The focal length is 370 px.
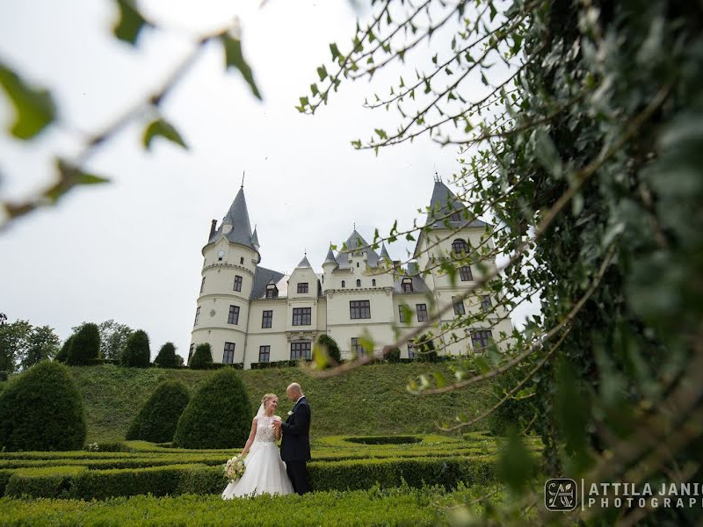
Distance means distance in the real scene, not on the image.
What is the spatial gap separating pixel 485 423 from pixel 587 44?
53.8 ft

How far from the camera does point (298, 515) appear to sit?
12.7ft

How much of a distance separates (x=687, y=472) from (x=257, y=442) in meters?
6.78

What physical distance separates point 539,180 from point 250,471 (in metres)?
6.28

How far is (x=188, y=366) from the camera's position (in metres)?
25.3

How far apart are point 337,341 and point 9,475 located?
77.3ft

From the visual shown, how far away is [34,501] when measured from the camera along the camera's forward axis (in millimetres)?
5075

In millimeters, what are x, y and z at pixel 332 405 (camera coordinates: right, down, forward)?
(-957, 7010, 18257)

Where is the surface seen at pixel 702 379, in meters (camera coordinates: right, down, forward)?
(0.37, 0.12, 0.40)

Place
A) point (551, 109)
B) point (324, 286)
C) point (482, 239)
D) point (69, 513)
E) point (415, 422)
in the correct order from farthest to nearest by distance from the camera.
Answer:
point (324, 286) > point (415, 422) > point (69, 513) > point (482, 239) > point (551, 109)

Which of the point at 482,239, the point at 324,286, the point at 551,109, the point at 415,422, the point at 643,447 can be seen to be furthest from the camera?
the point at 324,286

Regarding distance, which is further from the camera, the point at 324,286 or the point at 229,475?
the point at 324,286

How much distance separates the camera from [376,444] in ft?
39.9

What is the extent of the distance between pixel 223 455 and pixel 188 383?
588 inches

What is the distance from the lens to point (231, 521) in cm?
371

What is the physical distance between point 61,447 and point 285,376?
40.9 ft

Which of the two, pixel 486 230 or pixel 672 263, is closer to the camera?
pixel 672 263

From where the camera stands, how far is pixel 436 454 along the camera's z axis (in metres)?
7.44

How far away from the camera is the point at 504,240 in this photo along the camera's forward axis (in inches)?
79.4

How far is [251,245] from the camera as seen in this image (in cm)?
3310

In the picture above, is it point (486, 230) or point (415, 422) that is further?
point (415, 422)

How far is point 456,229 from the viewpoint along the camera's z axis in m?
1.90

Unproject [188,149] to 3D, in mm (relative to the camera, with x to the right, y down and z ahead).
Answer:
(-310, -215, 696)
